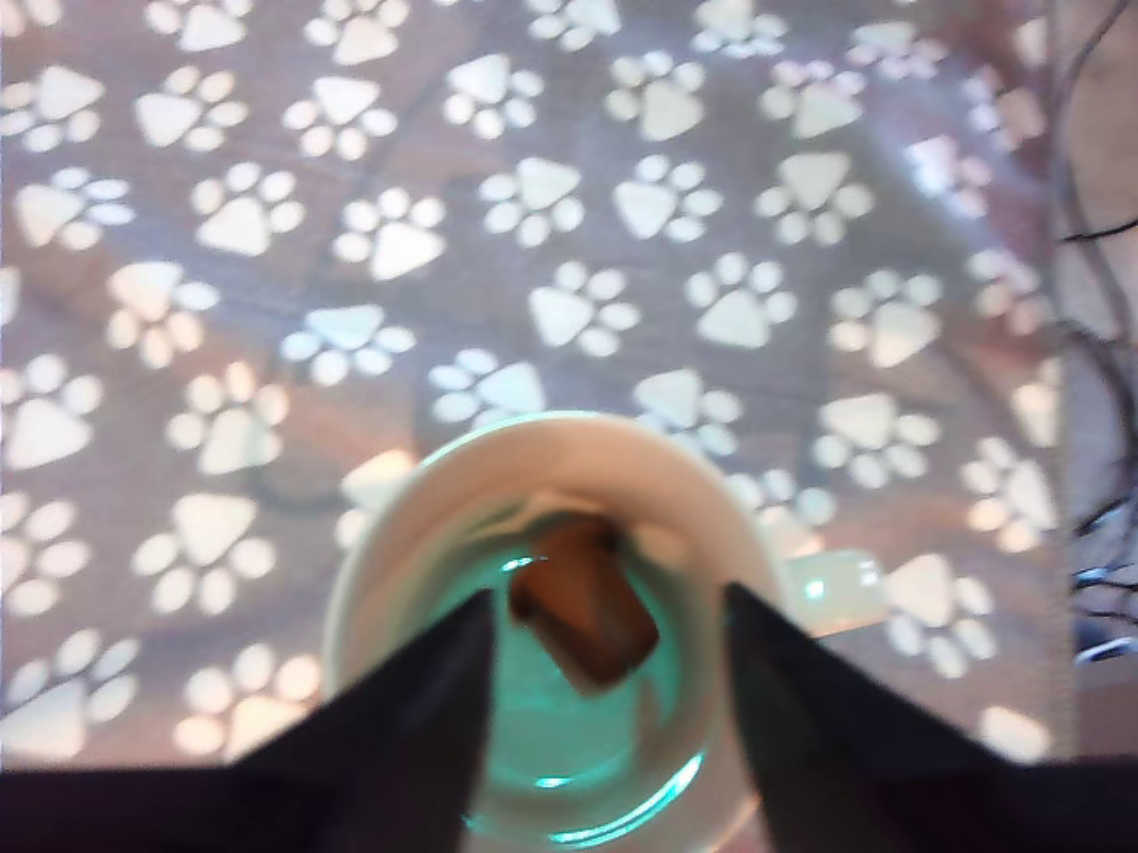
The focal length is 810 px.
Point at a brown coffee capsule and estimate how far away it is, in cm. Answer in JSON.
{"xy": [584, 597], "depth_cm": 19.6}
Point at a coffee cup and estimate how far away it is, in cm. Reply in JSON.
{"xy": [409, 534], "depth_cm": 15.9}
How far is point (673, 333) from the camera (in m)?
0.246
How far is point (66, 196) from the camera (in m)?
0.245
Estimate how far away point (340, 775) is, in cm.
7.8
